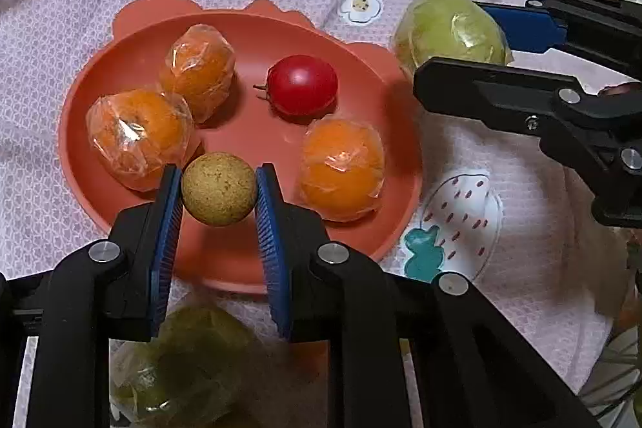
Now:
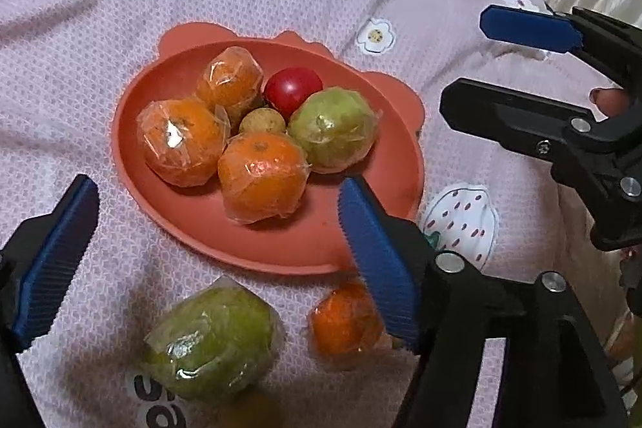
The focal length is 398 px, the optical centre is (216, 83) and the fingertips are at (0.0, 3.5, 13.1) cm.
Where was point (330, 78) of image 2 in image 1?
[312, 53]
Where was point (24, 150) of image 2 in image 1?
out of view
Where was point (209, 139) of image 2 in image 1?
[167, 136]
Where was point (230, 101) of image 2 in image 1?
[198, 88]
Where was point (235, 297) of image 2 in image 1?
[202, 318]
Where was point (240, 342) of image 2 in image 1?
[207, 370]
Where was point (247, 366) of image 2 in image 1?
[217, 395]
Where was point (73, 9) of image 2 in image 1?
out of view
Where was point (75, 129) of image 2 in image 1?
[23, 127]
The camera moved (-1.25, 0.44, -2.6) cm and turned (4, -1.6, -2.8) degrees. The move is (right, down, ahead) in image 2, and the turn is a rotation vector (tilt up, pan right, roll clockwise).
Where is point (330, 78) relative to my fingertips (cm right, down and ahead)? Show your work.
Same point in image 1: (312, 53)
Lens distortion: small
Without the rotation = (312, 53) rotated by (-4, 1.6, 2.8) degrees = (324, 86)
Disparity in y = 86 - 78 = 8 px, too small to triangulate
Depth by eye ~ 22.6 cm
Right of the camera ~ 6.7 cm
Down from the camera ~ -0.3 cm
From the fingertips = (right, down, depth) - fingertips = (6.7, -0.3, 22.6) - (0.0, 3.5, 13.1) = (6.7, -3.8, 9.5) cm
If I closed now, would that point be between the fingertips? no
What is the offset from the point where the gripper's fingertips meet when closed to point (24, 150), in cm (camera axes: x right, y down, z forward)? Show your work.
Same point in image 1: out of view, so can't triangulate
Depth by eye ~ 17.8 cm
Right of the camera ~ -9.5 cm
Down from the camera ~ 3.3 cm
From the fingertips = (right, down, depth) - fingertips = (-9.5, 3.3, 17.8) - (0.0, 3.5, 13.1) = (-9.5, -0.2, 4.7) cm
If I closed now, would that point be between the fingertips? no
